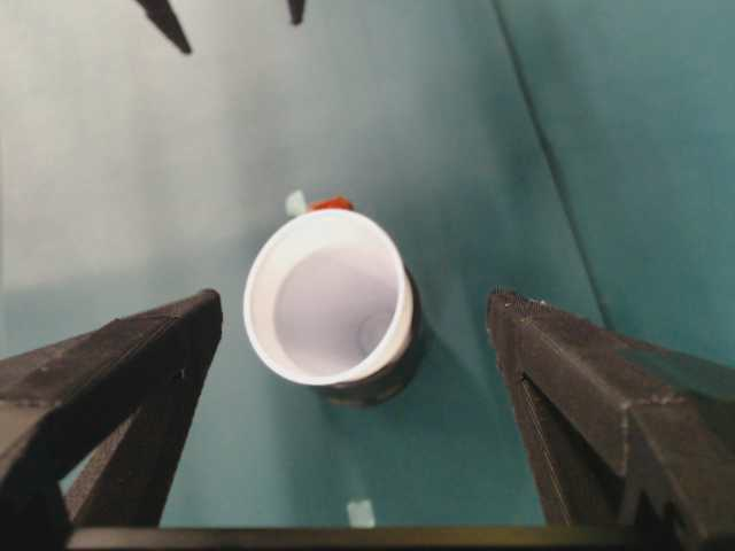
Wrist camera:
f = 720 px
1. would the paper cup be more than 65 mm across
Answer yes or no.
Yes.
